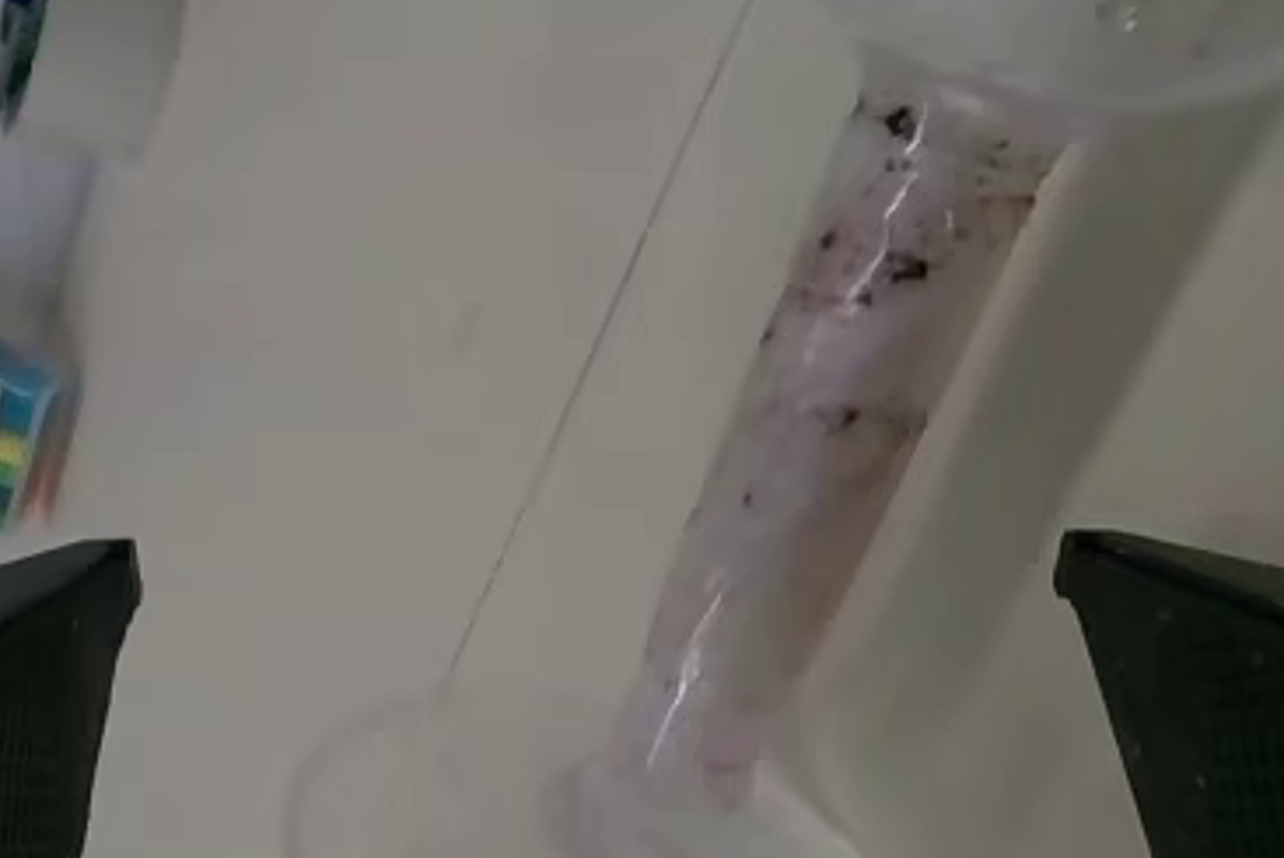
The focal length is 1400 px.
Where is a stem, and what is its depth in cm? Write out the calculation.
Position in the image: (925, 197)
Edge pixels: (735, 413), (893, 488)
Apparent size = √((893 - 735)² + (488 - 413)²) = 175 px
Actual size ≈ 1.7 cm
Depth = focal length × actual size / apparent size = 1400 × 1.7 / 175 = 13.6 cm
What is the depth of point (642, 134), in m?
0.227
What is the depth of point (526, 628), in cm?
23.9
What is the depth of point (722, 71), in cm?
20.9
